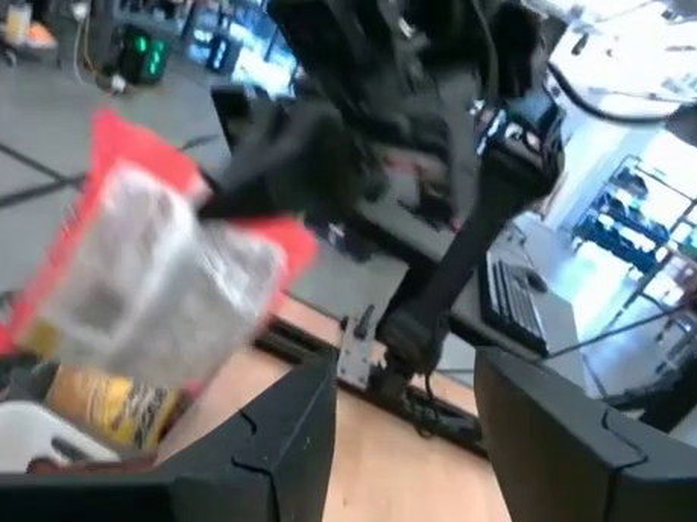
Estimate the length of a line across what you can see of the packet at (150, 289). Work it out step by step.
True size ≈ 9.7 cm
Edge pixels: (58, 240), (248, 342)
Size in the image = sqrt((248 - 58)^2 + (342 - 240)^2) = 216 px
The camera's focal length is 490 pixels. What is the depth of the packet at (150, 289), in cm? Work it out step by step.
Distance from the camera = focal length * true size / size in the image = 490 * 9.7 / 216 = 22.0 cm
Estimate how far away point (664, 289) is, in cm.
485.1
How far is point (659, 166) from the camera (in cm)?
473.5
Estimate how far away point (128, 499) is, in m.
0.035
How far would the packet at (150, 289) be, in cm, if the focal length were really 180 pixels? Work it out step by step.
Distance from the camera = focal length * true size / size in the image = 180 * 9.7 / 216 = 8.1 cm
